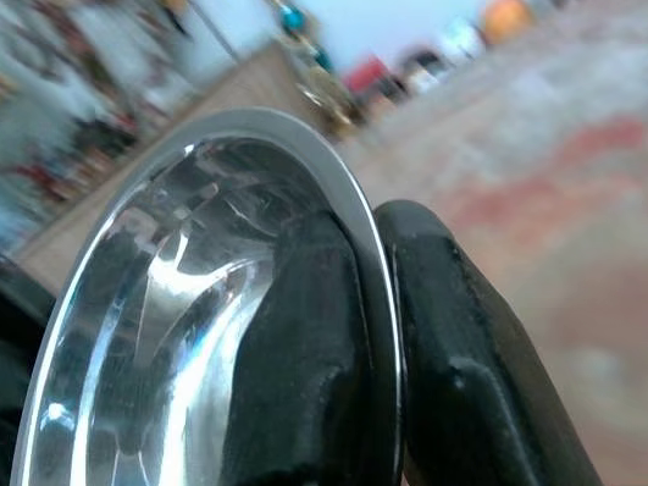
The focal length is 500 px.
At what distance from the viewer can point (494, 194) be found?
37.0 centimetres

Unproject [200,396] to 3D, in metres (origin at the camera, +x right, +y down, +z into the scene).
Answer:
(-0.041, 0.051, 0.163)

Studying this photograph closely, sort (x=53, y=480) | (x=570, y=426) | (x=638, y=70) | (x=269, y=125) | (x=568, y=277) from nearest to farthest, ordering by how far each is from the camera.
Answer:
(x=570, y=426), (x=269, y=125), (x=53, y=480), (x=568, y=277), (x=638, y=70)

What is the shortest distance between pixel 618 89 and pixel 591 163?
95 mm

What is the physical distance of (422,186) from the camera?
46.4 cm

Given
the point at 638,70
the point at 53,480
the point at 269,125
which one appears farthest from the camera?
the point at 638,70

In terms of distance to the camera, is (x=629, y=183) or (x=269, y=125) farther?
(x=629, y=183)

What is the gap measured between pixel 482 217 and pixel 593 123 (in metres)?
0.106

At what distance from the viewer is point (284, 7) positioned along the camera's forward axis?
123.9 cm

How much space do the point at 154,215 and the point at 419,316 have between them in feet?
0.389

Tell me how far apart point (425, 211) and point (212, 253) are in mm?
93

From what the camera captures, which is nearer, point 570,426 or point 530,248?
point 570,426

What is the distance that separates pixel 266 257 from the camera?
15.6 centimetres

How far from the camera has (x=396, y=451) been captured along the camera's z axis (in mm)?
64

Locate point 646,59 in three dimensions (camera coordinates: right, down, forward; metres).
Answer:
(0.251, -0.143, 0.384)

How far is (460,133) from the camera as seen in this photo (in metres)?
0.503

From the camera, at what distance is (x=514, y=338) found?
6.4cm

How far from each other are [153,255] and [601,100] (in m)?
0.361

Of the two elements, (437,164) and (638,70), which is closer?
(638,70)

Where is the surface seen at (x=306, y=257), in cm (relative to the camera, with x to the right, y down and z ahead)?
(-0.2, 0.2, 7.1)

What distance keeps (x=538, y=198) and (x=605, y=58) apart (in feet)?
0.627

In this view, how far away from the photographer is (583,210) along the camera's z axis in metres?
0.291

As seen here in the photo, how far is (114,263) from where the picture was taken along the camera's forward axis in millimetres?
166
